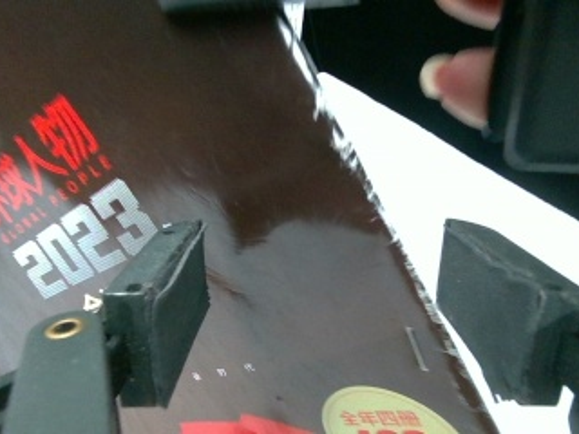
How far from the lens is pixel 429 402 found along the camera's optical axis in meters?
0.081

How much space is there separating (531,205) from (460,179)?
2.78 inches

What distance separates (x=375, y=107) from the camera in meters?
0.505

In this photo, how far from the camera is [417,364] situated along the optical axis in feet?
0.256

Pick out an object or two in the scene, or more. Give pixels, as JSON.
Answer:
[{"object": "cover", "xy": [207, 181]}]

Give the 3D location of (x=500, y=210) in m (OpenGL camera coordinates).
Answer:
(0.207, 0.006, -0.383)

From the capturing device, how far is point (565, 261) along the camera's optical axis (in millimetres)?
339

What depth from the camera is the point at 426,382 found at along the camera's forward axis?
0.259ft

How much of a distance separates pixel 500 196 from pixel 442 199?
0.064 m

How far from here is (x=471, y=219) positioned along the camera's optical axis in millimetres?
373

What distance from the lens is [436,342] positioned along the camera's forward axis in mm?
74

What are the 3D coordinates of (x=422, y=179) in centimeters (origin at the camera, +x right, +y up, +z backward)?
(13.9, 3.9, -41.0)

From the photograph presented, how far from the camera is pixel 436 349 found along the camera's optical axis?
75 millimetres
